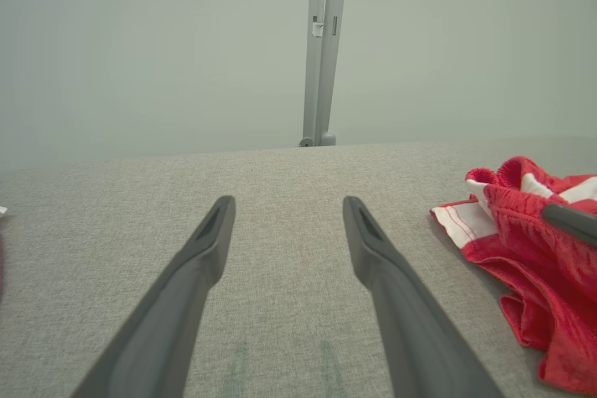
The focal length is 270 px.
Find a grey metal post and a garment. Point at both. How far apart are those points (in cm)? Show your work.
Grey metal post: at (319, 72), depth ~ 60.3 cm
Garment: at (551, 277), depth ~ 14.6 cm
Difference across the image ~ 32.0 cm
Depth difference = 60.3 - 14.6 = 45.7 cm
Total distance = sqrt(difference across the image**2 + depth difference**2) = sqrt(32.0**2 + 45.7**2) = 55.8 cm
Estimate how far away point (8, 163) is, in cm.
61.5
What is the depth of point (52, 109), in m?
0.563
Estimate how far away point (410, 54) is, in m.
0.608
